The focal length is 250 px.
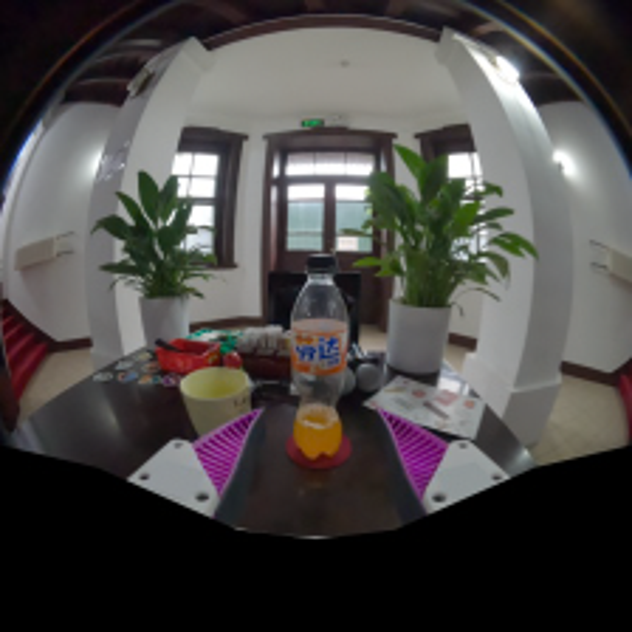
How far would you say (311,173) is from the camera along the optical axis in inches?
123.92

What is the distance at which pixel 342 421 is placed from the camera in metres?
0.319

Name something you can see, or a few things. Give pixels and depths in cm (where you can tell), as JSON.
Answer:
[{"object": "white pot", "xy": [416, 337], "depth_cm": 47.0}, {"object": "dark round bench", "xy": [114, 418]}, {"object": "leafy potted plant", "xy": [156, 249]}, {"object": "clear plastic bottle", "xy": [323, 331]}, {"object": "pale green cup", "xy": [215, 393]}]

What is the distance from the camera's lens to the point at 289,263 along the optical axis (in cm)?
352.4

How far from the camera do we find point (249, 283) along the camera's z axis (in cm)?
328.6

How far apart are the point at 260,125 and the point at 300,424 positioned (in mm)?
3795

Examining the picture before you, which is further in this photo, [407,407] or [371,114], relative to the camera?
[371,114]

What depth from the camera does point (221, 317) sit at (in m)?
3.160

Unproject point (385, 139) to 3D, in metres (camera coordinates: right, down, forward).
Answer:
(0.903, -2.342, 2.587)

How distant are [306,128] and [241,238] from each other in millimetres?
1795

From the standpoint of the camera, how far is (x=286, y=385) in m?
0.425

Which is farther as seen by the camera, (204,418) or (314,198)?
(314,198)

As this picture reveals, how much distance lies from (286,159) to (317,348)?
3.719m

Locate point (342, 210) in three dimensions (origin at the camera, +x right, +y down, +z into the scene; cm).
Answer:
(35.6, -147.7, 326.4)

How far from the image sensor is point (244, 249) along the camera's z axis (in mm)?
3174

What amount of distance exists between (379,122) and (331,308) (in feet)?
11.605

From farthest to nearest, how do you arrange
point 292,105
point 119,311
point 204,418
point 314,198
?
1. point 314,198
2. point 292,105
3. point 119,311
4. point 204,418

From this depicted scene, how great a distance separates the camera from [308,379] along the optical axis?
0.241 m
